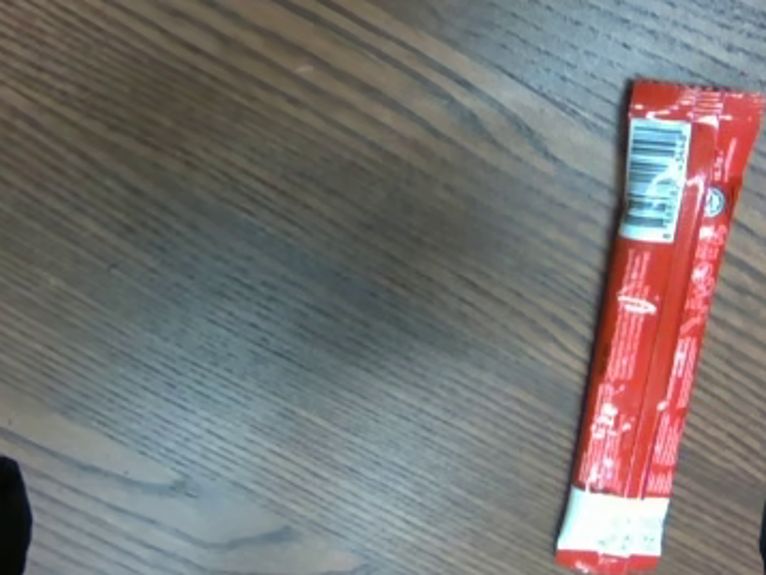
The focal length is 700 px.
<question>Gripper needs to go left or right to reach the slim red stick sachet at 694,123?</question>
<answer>To grasp the slim red stick sachet at 694,123, the jaws have to slide right.</answer>
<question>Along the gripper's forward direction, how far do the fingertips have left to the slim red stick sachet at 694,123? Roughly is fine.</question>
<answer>In the pointing direction, the distance still to close between the jaws and the slim red stick sachet at 694,123 is 11cm.</answer>
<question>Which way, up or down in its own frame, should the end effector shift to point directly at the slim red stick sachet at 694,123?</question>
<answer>In the end effector's frame, pointing straight at the slim red stick sachet at 694,123 requires the gripper to move up.</answer>
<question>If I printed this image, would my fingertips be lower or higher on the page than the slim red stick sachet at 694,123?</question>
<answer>In the image, the fingertips appear lower than the slim red stick sachet at 694,123.</answer>
